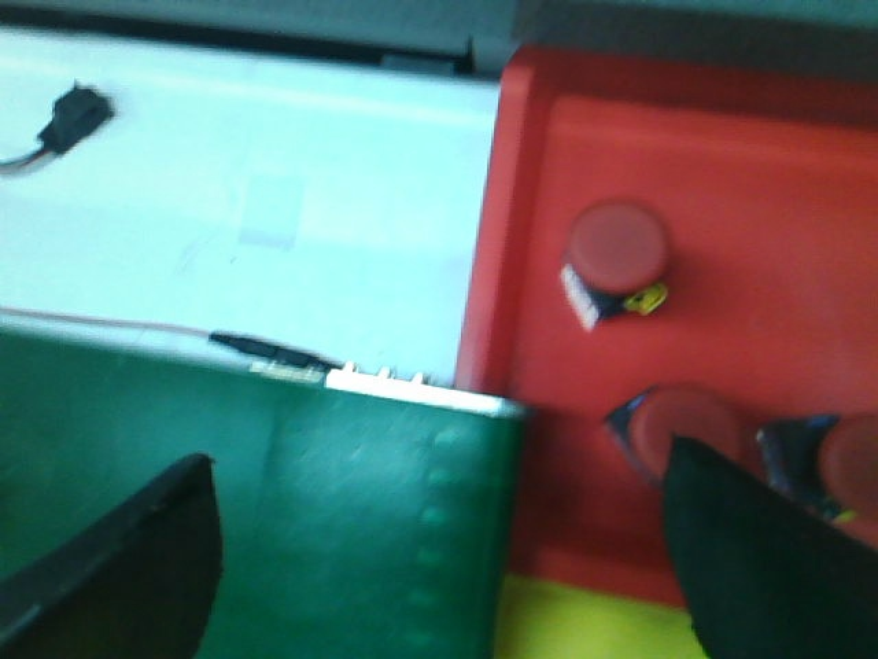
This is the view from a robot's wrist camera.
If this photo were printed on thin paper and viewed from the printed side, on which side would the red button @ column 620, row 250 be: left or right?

right

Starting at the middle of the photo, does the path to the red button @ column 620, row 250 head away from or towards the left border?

away from

